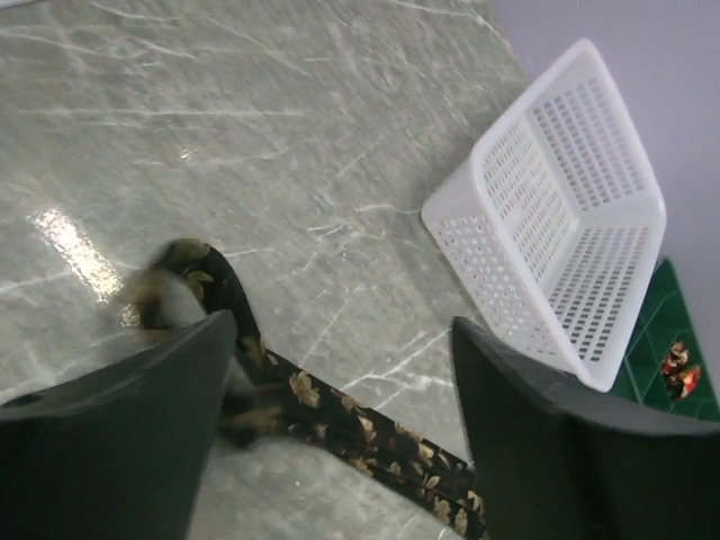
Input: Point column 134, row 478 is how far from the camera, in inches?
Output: Roughly 3.3 inches
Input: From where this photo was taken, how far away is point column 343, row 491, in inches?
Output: Roughly 13.5 inches
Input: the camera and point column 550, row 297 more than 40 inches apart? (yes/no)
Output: No
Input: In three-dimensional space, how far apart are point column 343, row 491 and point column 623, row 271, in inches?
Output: Roughly 16.1 inches
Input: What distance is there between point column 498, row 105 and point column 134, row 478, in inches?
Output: Roughly 23.2 inches
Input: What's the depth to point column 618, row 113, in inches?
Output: Roughly 21.4 inches
